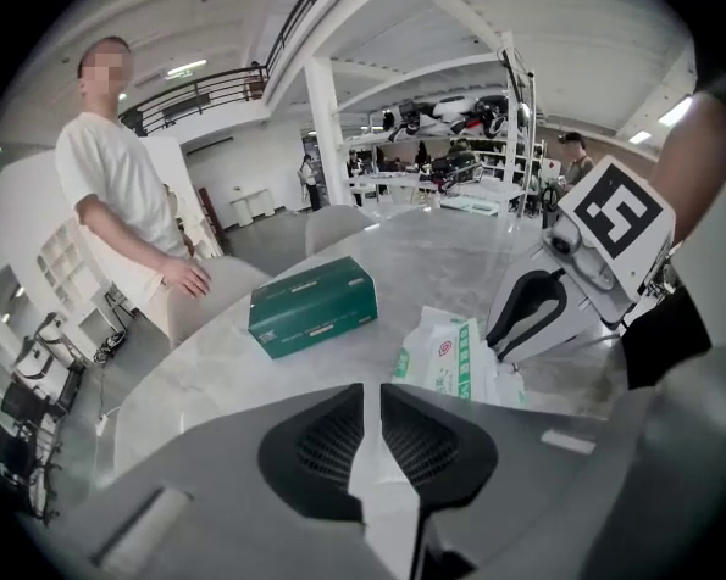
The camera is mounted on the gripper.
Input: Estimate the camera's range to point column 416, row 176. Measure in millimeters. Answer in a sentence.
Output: The camera is 1569 millimeters from point column 416, row 176.
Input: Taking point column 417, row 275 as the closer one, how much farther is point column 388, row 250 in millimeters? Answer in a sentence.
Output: The gap is 103 millimeters.
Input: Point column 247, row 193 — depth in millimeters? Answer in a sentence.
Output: Point column 247, row 193 sits about 4420 millimeters away.
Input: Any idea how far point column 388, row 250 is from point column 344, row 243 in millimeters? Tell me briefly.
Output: Just about 146 millimeters.
